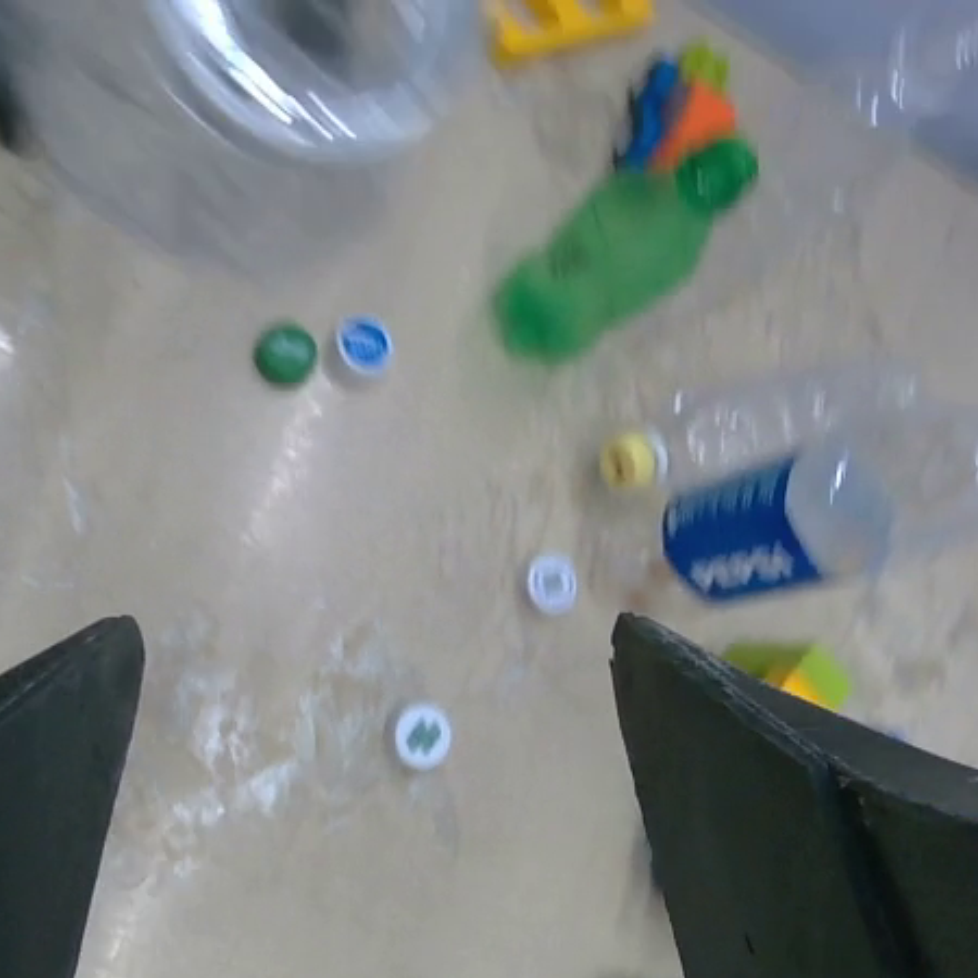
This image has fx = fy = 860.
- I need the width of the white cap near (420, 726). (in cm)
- around 2.8 cm
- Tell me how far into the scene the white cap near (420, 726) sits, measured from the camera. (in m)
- around 0.401 m
